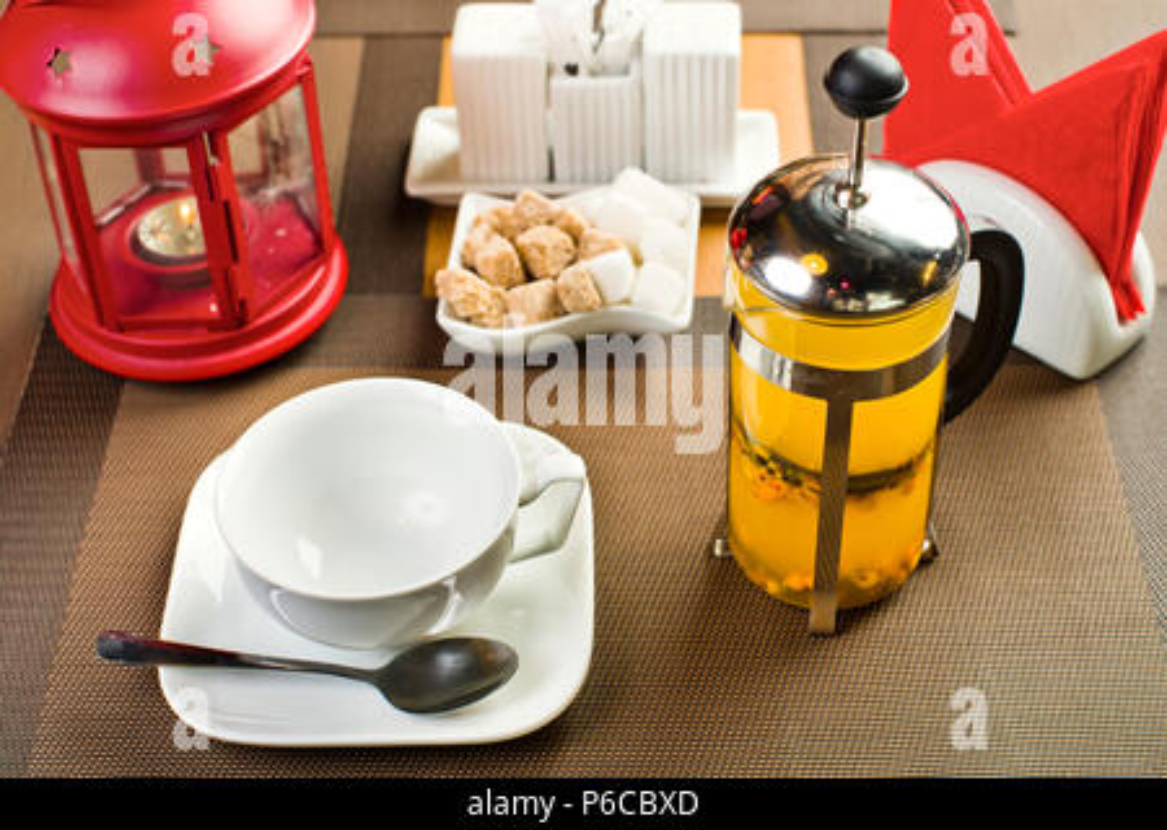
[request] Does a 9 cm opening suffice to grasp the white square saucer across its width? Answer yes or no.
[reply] No
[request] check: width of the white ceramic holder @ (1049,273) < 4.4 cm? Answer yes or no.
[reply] No
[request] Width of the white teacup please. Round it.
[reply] About 9 cm
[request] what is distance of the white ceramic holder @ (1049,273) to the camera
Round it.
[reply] About 92 cm
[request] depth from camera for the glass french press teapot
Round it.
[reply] About 78 cm
